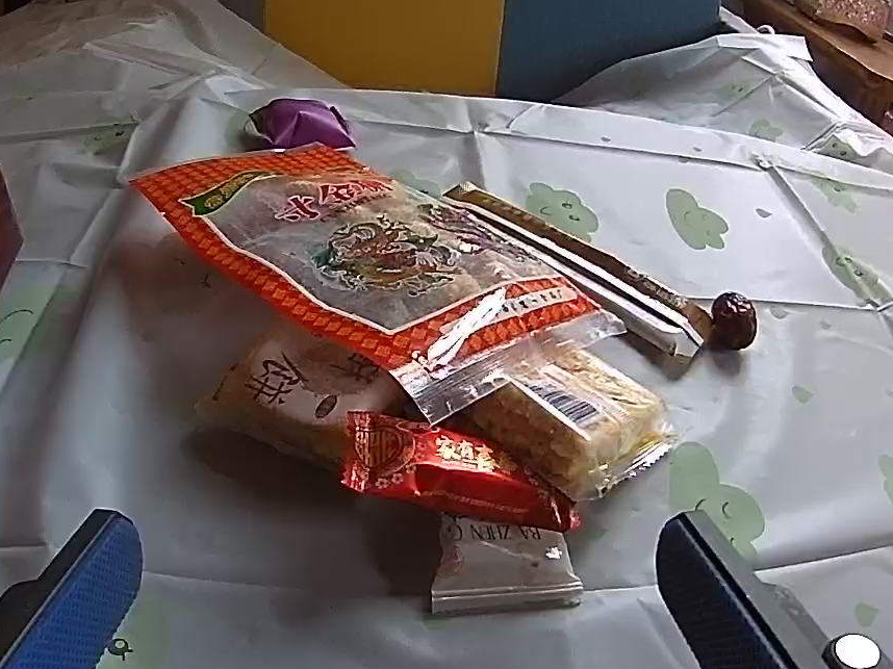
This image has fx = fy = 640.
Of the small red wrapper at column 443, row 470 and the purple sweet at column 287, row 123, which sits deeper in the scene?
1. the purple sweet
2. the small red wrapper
1
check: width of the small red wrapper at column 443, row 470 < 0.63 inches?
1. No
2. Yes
1
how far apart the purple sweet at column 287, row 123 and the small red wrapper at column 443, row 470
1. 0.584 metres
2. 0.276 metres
2
